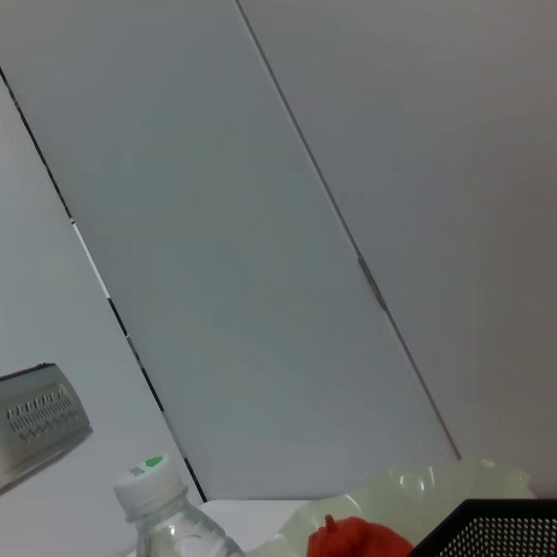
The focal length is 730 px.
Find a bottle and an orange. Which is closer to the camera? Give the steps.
Bottle: pixel (148, 475), depth ≈ 34.6 cm
Orange: pixel (358, 539), depth ≈ 45.6 cm
Compare the depths: 34.6 < 45.6
Closer to the camera: bottle
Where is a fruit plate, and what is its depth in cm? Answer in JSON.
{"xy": [437, 478], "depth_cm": 52.7}
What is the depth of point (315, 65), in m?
0.557
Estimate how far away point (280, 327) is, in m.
0.695
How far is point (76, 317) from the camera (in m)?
0.898
